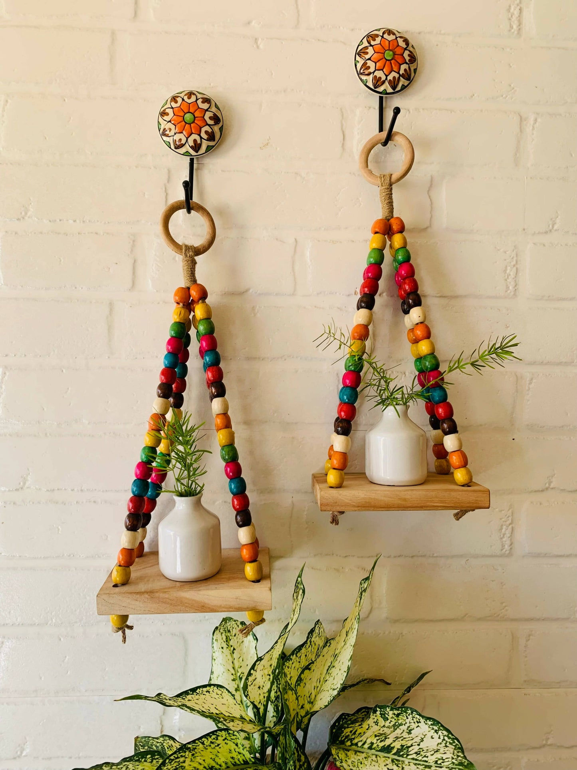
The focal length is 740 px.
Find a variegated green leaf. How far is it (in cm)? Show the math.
Location: (330, 664)
Edges: (298, 728), (377, 558)
Apparent size = sqrt((377 - 298)^2 + (728 - 558)^2) = 187 px
Real size ≈ 18.0 cm
Depth = focal length * real size / apparent size = 740 * 18.0 / 187 = 71.2 cm
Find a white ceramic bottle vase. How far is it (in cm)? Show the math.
Location: (189, 541)
Edges: (188, 581), (191, 497)
Apparent size = sqrt((191 - 188)^2 + (581 - 497)^2) = 84 px
Real size ≈ 8.1 cm
Depth = focal length * real size / apparent size = 740 * 8.1 / 84 = 71.4 cm
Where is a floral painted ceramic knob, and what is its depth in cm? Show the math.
Location: (190, 123)
Edges: (171, 96), (210, 150)
Apparent size = sqrt((210 - 171)^2 + (150 - 96)^2) = 67 px
Real size ≈ 7.0 cm
Depth = focal length * real size / apparent size = 740 * 7.0 / 67 = 77.3 cm
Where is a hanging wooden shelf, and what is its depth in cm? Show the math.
Location: (398, 495)
Edges: (314, 492), (489, 496)
Apparent size = sqrt((489 - 314)^2 + (496 - 492)^2) = 175 px
Real size ≈ 17.0 cm
Depth = focal length * real size / apparent size = 740 * 17.0 / 175 = 71.9 cm
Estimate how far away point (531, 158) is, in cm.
81.4
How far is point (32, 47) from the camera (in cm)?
78.8
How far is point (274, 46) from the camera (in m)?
0.793
